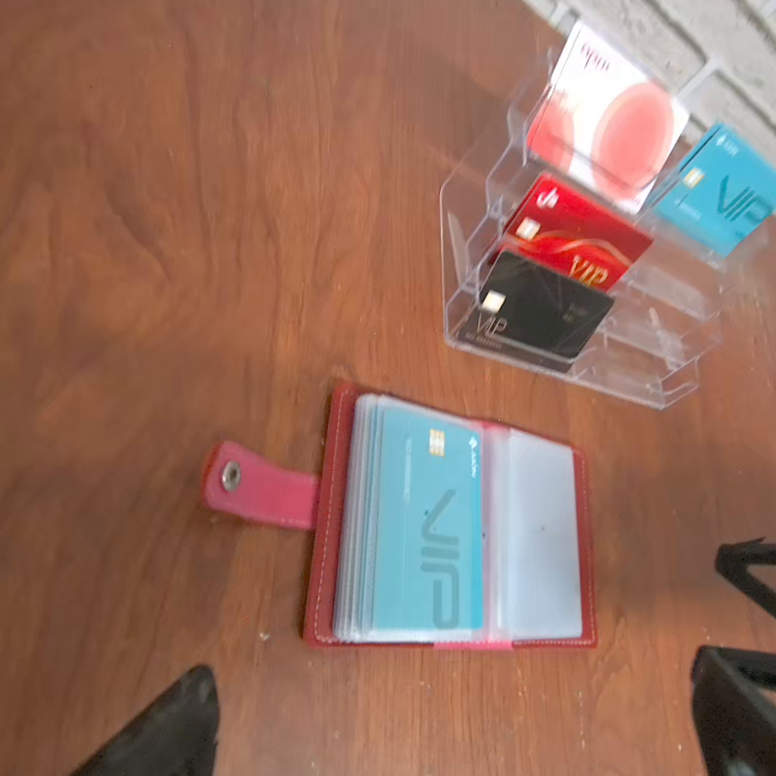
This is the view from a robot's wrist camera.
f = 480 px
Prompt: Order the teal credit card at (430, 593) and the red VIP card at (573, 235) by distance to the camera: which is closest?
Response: The teal credit card is the nearer one.

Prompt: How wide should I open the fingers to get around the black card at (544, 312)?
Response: 0.043 meters, roughly.

